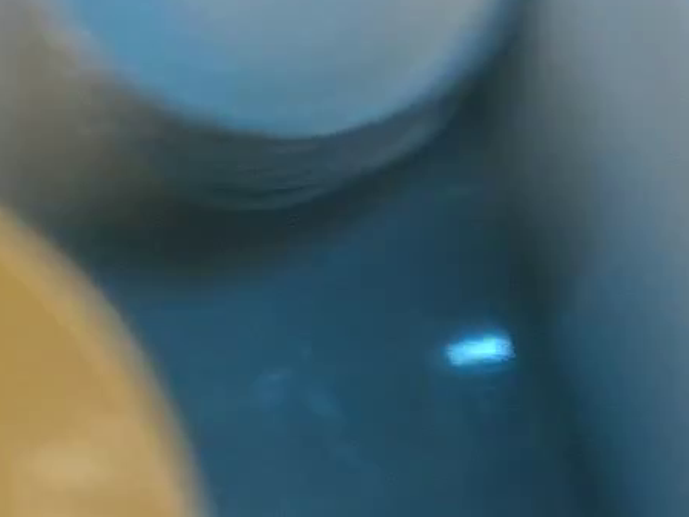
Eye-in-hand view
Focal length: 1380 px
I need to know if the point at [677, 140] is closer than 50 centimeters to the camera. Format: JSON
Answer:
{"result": true}
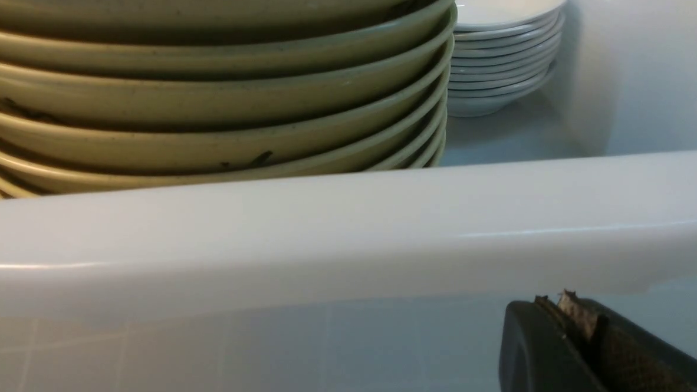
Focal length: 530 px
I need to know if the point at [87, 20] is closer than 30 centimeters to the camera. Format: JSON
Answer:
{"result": true}
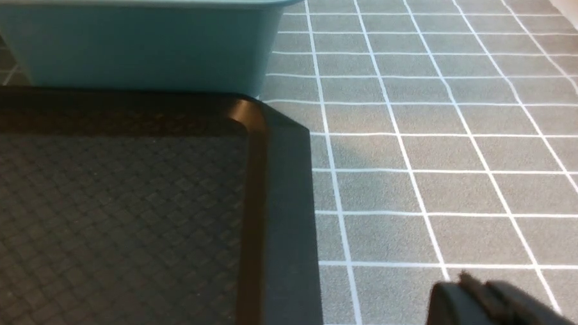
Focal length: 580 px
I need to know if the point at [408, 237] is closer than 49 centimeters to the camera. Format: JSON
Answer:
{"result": true}
